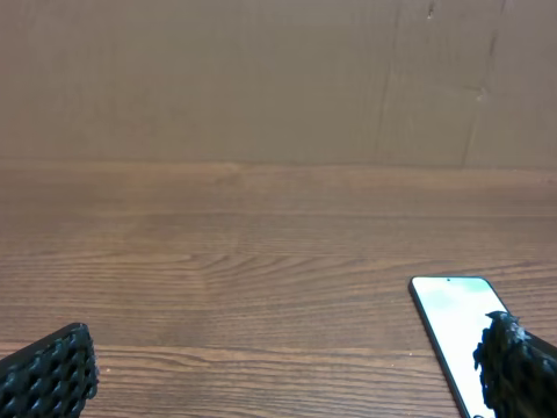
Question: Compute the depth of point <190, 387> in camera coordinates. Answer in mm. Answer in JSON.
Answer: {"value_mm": 269}

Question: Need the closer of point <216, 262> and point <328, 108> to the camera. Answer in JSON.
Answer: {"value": "point <216, 262>"}

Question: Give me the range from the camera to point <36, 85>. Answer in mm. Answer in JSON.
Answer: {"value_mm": 570}

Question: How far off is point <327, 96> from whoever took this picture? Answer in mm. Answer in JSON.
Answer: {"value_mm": 574}

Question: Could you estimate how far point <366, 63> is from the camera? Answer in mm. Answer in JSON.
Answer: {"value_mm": 549}

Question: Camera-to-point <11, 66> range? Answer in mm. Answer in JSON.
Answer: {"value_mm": 558}

